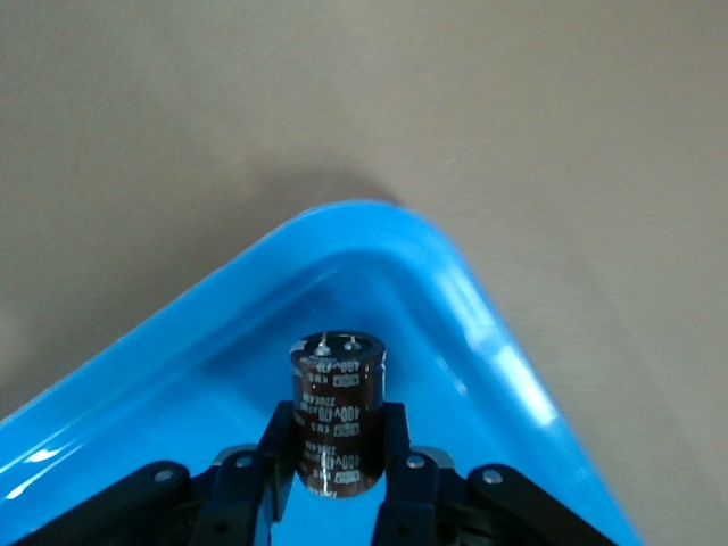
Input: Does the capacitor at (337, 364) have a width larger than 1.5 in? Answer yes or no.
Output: no
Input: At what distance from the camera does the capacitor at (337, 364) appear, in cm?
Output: 12.4 cm
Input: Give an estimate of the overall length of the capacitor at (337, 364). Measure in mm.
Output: 50 mm
